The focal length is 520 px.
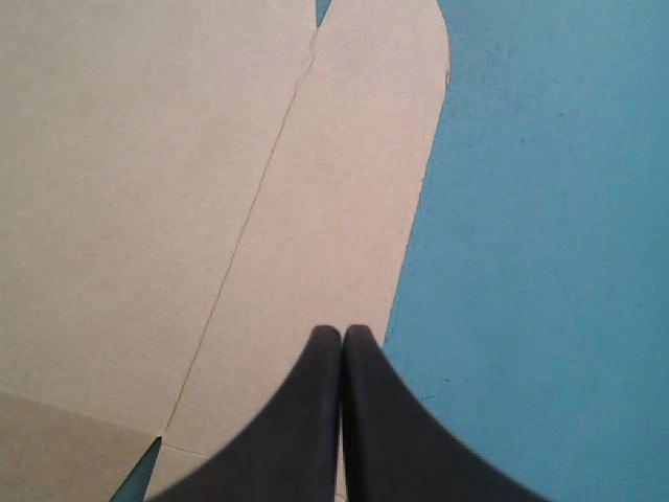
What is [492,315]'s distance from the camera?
1.073 ft

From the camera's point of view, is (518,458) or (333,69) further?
(333,69)

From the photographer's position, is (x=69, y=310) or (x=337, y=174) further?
(x=337, y=174)

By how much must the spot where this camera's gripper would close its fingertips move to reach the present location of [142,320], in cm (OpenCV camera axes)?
(-10.3, 1.8, 15.4)

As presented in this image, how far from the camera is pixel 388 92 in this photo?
0.359 meters

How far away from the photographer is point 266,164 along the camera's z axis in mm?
320

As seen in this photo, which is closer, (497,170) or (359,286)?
(359,286)

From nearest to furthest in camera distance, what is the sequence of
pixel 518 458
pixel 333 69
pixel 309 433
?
1. pixel 309 433
2. pixel 518 458
3. pixel 333 69

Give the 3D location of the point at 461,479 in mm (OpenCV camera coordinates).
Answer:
(16, 31, 64)

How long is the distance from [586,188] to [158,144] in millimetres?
295

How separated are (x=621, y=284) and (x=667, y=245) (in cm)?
5.5

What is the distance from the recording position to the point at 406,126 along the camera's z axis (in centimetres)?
35.4

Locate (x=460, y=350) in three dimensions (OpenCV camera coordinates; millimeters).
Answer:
(77, 75, 314)

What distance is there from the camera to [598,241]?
0.364 metres

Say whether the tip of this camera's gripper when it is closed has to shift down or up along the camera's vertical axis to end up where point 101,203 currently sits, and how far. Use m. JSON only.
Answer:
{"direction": "up", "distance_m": 0.045}

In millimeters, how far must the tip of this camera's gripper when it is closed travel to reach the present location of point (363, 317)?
186

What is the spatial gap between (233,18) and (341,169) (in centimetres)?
12.6

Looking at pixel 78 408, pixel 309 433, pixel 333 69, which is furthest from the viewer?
pixel 333 69

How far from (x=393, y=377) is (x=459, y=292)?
0.242 metres

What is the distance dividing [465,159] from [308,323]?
159 mm

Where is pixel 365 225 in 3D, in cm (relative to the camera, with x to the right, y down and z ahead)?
(2.0, -0.1, 32.5)

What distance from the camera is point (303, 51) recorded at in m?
0.352

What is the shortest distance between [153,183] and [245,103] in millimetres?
78

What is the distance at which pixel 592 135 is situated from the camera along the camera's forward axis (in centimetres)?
39.2

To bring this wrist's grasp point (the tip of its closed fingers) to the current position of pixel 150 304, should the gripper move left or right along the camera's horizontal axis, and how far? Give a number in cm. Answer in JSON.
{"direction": "left", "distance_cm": 10.0}

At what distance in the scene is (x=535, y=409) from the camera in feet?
1.034

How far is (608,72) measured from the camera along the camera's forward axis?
41.6cm
